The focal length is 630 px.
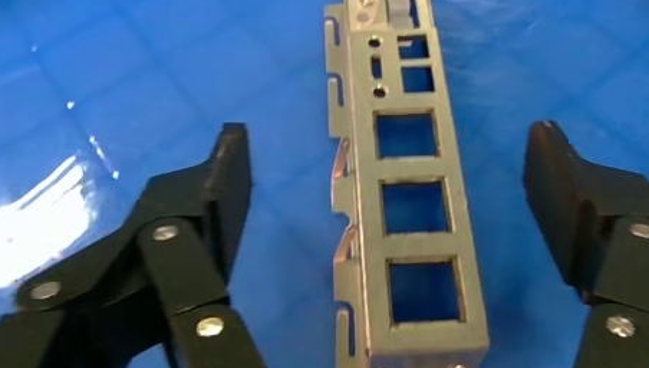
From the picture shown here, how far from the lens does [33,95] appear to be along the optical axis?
0.674ft

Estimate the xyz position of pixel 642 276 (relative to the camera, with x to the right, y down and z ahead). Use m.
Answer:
(0.053, 0.015, 0.103)

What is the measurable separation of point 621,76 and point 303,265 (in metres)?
0.12

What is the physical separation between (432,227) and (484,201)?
2.0 cm

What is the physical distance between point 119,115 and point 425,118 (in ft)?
0.32

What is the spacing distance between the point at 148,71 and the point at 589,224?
147 mm

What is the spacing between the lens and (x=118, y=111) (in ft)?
0.66

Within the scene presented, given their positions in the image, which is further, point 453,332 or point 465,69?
point 465,69

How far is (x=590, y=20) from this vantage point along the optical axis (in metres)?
0.21

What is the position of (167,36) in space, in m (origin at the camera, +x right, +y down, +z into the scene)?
(-0.055, -0.051, 0.216)

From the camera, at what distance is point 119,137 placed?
0.20 m

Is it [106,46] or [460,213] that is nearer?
[460,213]

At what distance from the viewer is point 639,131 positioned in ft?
0.61

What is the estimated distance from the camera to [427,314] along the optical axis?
0.16 metres

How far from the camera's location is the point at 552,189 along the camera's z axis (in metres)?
0.15

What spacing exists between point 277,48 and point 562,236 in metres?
0.12

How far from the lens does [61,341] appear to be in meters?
0.10

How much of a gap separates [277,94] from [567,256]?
10.5 centimetres

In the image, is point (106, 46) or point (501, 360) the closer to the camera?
point (501, 360)

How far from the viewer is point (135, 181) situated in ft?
0.61

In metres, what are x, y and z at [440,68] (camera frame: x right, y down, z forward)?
(0.034, -0.034, 0.178)
